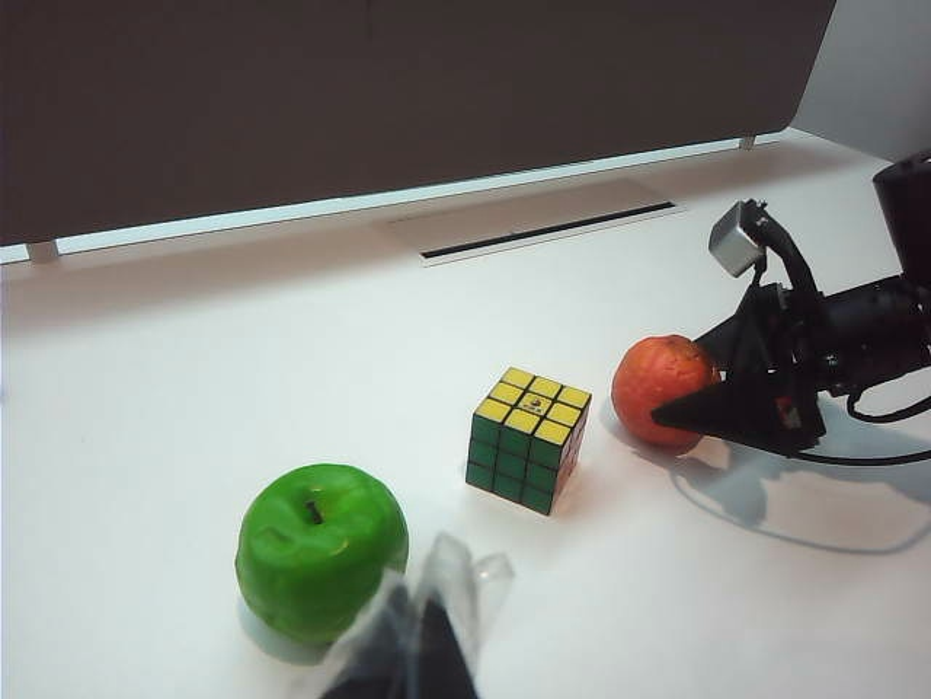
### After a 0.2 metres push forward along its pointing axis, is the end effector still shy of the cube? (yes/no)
Yes.

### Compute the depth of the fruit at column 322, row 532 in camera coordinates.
0.292 metres.

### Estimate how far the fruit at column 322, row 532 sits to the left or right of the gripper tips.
Left 0.061 metres.

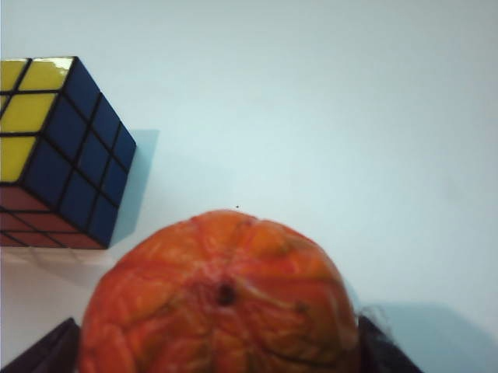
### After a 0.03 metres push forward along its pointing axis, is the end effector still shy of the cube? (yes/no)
Yes.

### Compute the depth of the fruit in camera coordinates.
0.075 metres.

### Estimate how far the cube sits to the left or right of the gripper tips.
Left 0.060 metres.

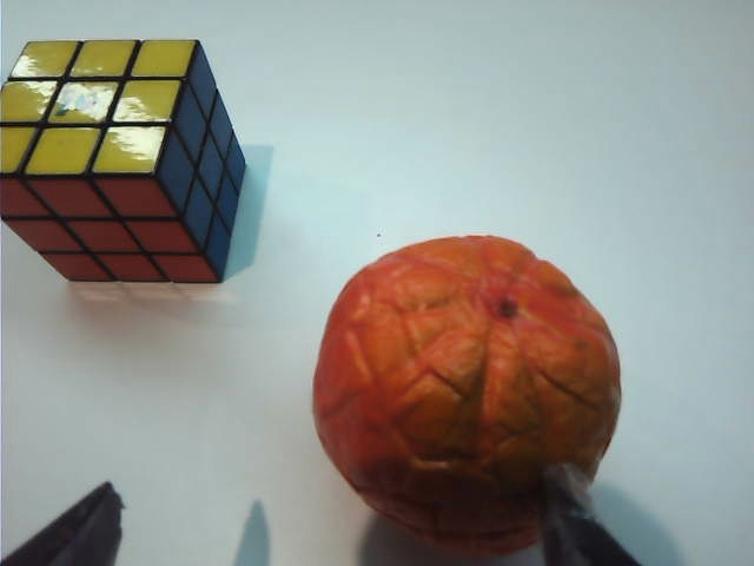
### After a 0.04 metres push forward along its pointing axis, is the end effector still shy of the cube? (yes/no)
Yes.

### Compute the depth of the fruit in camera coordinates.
0.094 metres.

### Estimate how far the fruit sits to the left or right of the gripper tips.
Right 0.023 metres.

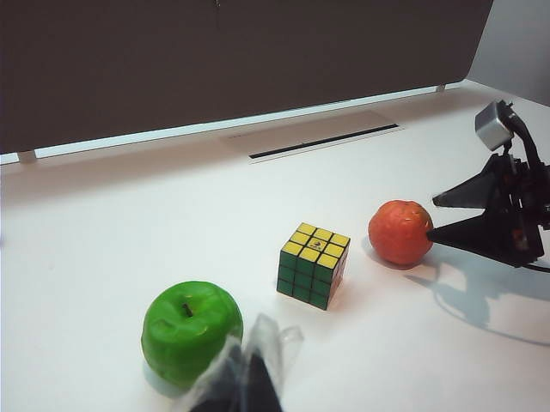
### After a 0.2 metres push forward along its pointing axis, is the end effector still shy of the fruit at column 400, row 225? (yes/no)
Yes.

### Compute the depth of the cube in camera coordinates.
0.377 metres.

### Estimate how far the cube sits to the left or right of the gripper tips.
Right 0.036 metres.

